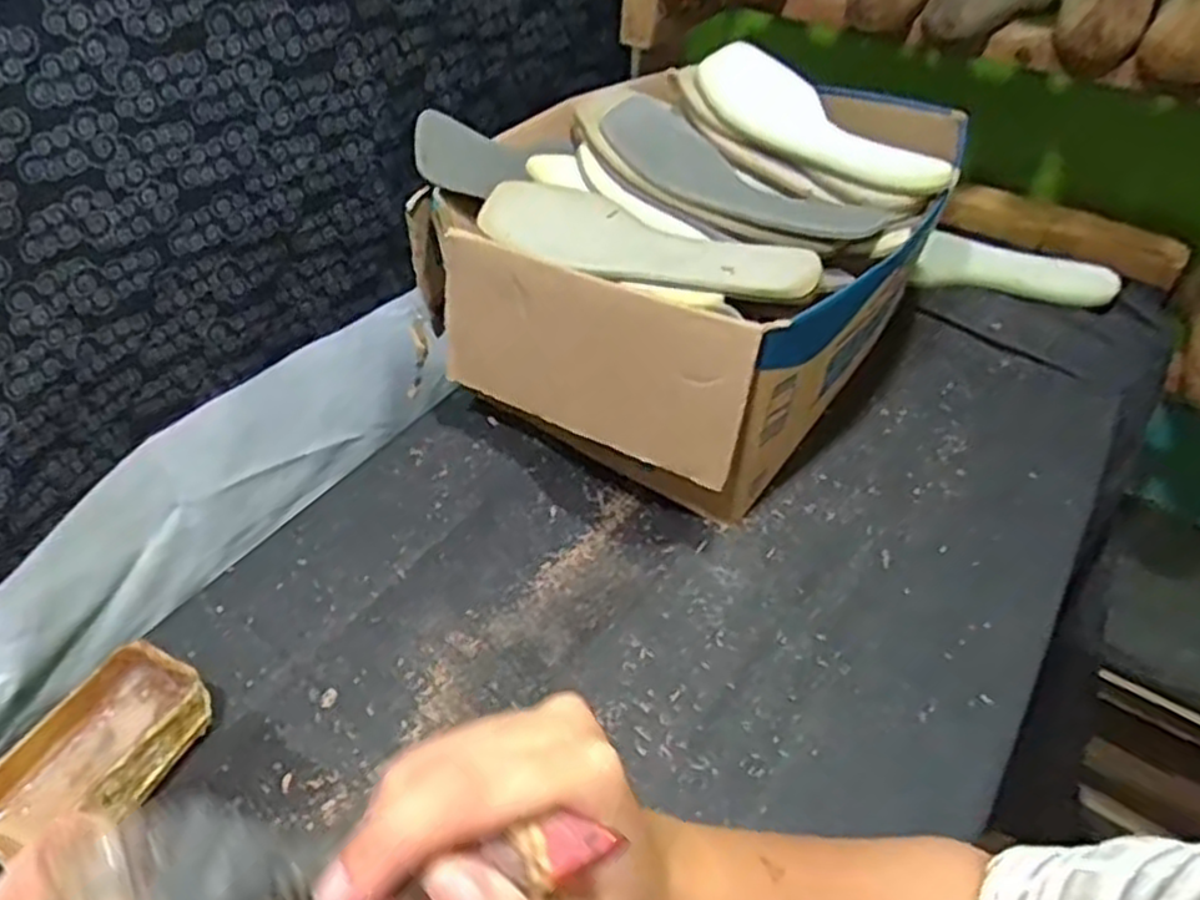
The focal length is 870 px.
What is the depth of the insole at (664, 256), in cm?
59.5
